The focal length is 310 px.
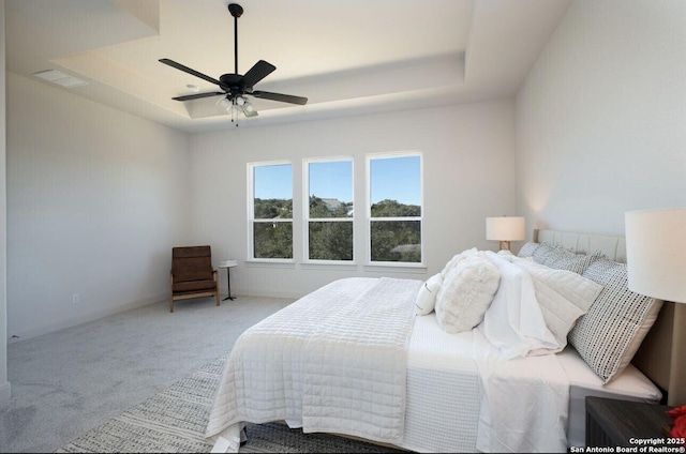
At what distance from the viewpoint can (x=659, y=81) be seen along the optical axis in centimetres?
144

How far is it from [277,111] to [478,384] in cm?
407

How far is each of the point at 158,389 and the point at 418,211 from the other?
357cm

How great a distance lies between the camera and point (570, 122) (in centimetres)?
232

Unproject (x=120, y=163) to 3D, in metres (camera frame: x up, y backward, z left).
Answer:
(0.88, -4.30, 3.07)

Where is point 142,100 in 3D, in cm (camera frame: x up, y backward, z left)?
(158, -388, 251)

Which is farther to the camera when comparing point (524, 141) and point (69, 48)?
point (524, 141)

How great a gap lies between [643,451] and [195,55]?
4266 millimetres

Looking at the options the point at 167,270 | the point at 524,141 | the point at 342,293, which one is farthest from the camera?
the point at 167,270

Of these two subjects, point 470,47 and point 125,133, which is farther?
point 125,133

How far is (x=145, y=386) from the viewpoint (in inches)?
89.6

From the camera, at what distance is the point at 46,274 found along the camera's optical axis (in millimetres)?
3471

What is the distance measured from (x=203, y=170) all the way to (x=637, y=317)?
221 inches

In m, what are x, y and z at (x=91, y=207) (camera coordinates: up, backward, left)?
(0.25, -3.95, 3.18)

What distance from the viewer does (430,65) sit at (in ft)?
11.7

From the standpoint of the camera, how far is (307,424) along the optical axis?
1474mm

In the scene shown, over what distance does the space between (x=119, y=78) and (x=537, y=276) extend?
4.53 meters

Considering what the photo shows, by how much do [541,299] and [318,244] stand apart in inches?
145

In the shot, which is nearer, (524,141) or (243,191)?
(524,141)

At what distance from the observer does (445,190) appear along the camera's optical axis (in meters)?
4.23

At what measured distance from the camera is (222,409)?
1.57 meters

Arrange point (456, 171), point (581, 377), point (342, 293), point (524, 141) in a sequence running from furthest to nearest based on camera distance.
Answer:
point (456, 171)
point (524, 141)
point (342, 293)
point (581, 377)

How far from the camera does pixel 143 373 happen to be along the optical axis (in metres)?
2.47
